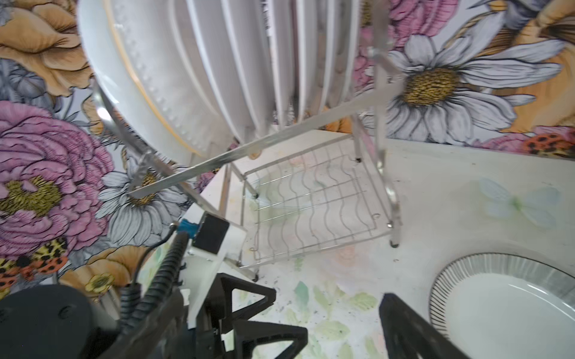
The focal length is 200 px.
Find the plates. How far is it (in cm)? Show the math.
Location: (217, 78)
Edges: (206, 73), (235, 66)
Size in the image = sqrt((235 - 206)^2 + (73 - 66)^2) = 30 px
True size ≈ 2.6 cm
Distance from the camera = focal length * true size / size in the image = 200 * 2.6 / 30 = 17.3 cm
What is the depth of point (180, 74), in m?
0.19
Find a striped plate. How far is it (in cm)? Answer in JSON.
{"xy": [503, 307], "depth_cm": 30.3}
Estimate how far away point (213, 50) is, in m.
0.17
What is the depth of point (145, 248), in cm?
65.8
